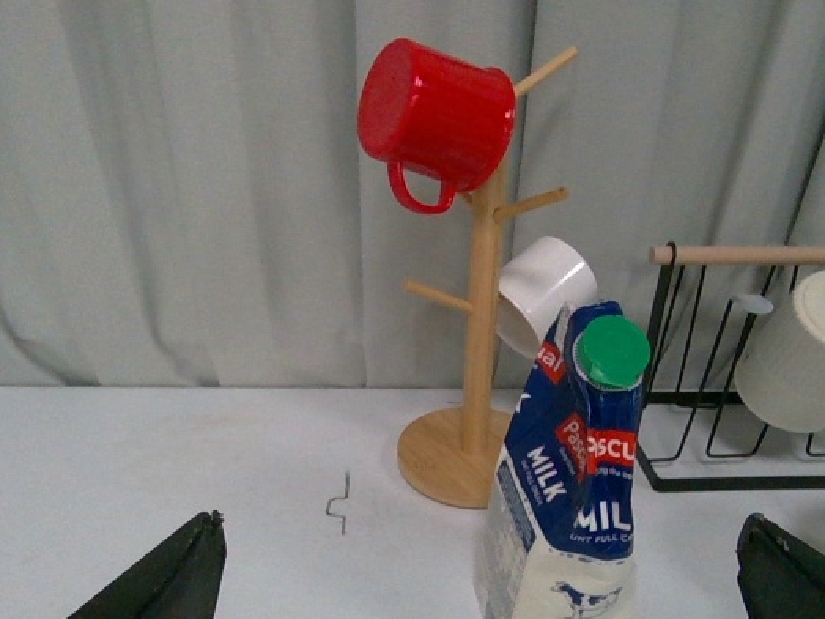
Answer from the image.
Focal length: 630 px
sideways offset the milk at 567,503 vs gripper
(in mm)
right 65 millimeters
How far forward until the jaws are level with the milk at 567,503? (in mm)
151 millimeters
